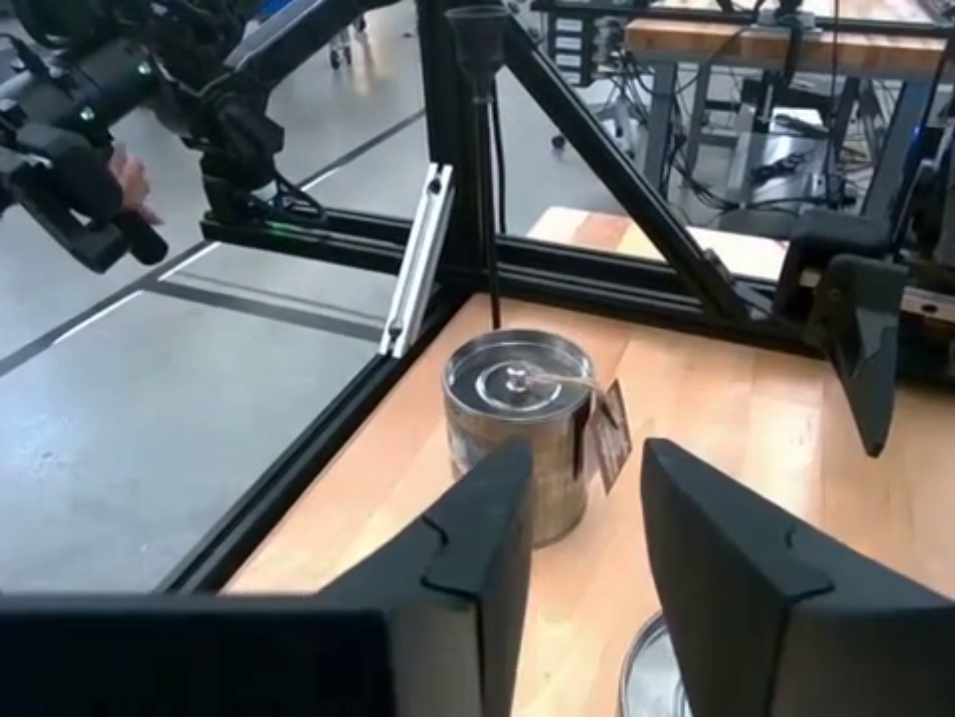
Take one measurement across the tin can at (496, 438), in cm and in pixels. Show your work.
Physical size ~ 6.5 cm
Edges: (448, 438), (583, 438)
Size in the image = 583 - 448 = 135 px
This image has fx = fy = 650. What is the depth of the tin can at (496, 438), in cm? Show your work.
Distance = focal length * physical size / size in the image = 650 * 6.5 / 135 = 31.3 cm
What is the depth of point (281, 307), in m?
2.065
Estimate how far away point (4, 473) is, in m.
1.493
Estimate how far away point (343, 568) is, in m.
0.333
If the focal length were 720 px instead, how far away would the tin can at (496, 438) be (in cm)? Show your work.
Distance = focal length * physical size / size in the image = 720 * 6.5 / 135 = 34.7 cm
